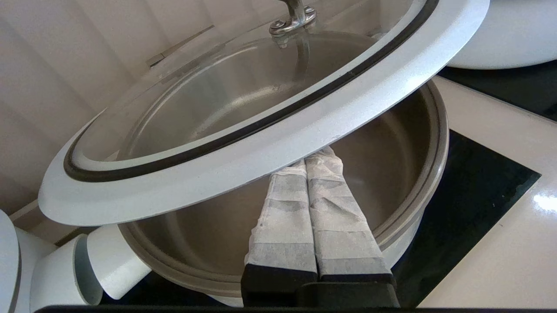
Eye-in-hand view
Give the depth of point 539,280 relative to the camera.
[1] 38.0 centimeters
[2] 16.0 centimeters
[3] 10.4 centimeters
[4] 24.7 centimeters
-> [4] 24.7 centimeters
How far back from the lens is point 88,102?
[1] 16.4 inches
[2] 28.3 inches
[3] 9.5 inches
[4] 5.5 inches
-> [1] 16.4 inches
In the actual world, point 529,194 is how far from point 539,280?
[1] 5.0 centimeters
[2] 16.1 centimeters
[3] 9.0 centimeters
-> [3] 9.0 centimeters
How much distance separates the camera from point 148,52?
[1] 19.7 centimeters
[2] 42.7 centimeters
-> [2] 42.7 centimeters
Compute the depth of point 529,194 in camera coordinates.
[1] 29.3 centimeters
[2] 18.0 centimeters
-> [1] 29.3 centimeters
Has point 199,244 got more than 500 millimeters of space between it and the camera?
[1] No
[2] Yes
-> [1] No
